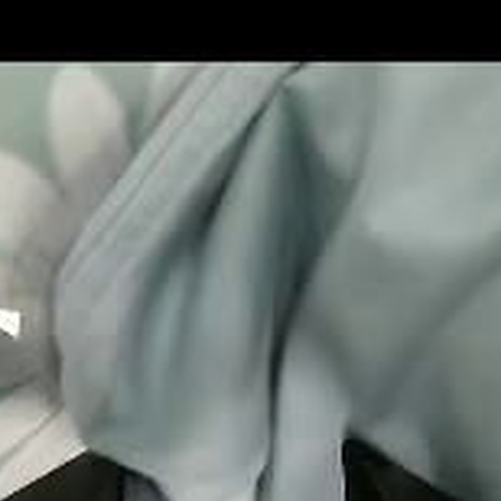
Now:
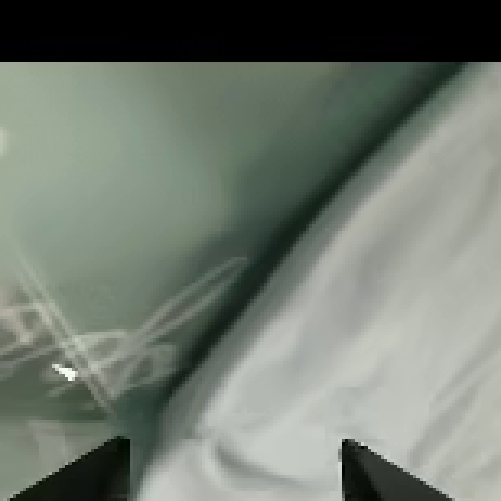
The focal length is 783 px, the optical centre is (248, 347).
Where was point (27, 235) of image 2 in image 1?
out of view
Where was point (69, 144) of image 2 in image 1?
out of view
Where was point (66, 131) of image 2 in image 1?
out of view
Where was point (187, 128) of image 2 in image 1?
out of view
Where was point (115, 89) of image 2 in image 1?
out of view
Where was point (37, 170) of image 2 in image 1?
out of view
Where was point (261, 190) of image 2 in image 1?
out of view
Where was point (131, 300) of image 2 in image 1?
out of view
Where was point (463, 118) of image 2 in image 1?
out of view
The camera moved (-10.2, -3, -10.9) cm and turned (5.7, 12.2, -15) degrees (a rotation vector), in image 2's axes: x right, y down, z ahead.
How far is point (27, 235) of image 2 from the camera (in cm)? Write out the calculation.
In image 1: out of view, so can't triangulate
Depth ≈ 12.6 cm
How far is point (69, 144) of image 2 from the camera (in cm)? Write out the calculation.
In image 1: out of view, so can't triangulate
Depth ≈ 11.8 cm
